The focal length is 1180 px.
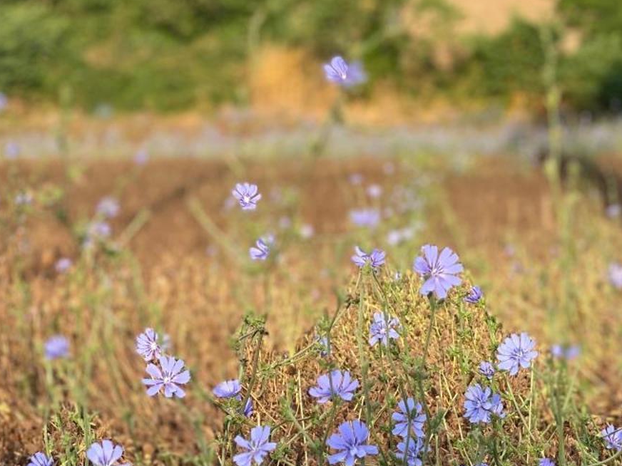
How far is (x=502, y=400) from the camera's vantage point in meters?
1.78

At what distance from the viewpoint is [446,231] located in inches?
260

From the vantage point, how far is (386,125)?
1609cm

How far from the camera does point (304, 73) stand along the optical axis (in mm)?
22325

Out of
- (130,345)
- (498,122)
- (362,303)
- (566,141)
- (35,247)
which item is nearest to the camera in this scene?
(362,303)

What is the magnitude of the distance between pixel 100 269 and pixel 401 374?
271 cm

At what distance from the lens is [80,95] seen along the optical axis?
21035 millimetres

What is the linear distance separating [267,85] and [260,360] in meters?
19.9

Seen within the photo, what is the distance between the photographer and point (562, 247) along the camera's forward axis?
5.32 m

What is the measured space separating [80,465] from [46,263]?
11.5 ft

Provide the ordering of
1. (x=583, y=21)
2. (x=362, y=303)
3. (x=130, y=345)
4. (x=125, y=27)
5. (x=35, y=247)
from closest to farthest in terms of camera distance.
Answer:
(x=362, y=303), (x=130, y=345), (x=35, y=247), (x=583, y=21), (x=125, y=27)

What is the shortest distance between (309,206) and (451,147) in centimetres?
447

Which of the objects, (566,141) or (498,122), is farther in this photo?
(498,122)

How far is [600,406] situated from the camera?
3.31 m

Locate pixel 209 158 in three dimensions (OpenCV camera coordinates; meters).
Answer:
(-0.96, -0.70, 11.17)

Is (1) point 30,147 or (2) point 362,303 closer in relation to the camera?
(2) point 362,303

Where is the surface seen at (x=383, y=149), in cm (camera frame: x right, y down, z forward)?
(72, -84, 1177)

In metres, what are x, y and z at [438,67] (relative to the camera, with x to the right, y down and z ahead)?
(2.38, -3.10, 22.05)

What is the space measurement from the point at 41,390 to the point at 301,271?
1541 mm

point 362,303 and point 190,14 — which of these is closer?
point 362,303

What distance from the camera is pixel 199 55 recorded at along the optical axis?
22797mm

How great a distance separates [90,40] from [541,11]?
11.0 metres

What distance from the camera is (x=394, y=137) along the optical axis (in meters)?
13.0
